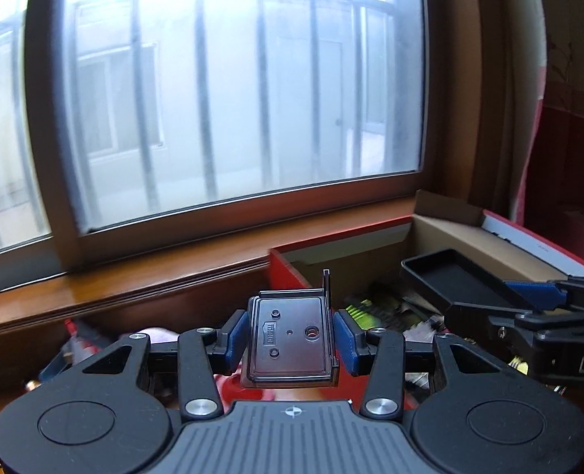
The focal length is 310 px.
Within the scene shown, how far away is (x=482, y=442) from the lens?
0.136ft

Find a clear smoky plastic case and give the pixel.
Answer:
[291,338]

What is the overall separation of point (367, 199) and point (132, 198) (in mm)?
440

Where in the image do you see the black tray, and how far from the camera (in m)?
(458,283), 0.167 m

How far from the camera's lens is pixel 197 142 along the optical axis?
1.739ft

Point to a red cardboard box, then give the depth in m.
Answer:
(282, 270), 0.341 m

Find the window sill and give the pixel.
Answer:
(123, 287)

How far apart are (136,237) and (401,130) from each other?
59.2cm

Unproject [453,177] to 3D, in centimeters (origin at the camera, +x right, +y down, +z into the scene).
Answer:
(35.3, -13.1, 59.7)

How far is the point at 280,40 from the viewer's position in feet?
1.687

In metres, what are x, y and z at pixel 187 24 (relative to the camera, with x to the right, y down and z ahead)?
(-0.185, -0.377, 0.426)

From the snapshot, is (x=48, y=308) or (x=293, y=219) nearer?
(x=48, y=308)

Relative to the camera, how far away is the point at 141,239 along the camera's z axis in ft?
1.330

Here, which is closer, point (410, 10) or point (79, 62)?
point (79, 62)

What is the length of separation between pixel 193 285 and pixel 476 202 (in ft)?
1.938

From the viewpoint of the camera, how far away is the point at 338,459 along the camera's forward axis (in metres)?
0.044

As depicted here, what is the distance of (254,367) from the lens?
0.124m

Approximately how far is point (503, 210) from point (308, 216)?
517mm

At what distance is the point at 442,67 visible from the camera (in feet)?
1.708

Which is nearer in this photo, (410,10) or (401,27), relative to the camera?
(410,10)

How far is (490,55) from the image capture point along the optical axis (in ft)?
1.454
